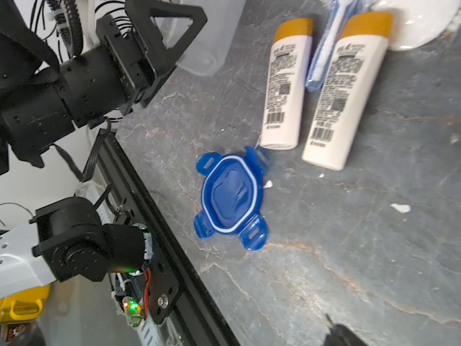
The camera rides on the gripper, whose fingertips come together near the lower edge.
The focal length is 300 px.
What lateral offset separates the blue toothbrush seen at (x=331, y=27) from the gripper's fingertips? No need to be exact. Right by 126 mm.
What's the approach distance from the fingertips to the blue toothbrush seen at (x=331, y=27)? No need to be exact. 231 mm.
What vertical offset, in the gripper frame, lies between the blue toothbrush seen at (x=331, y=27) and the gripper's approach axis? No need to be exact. Up by 73 mm.
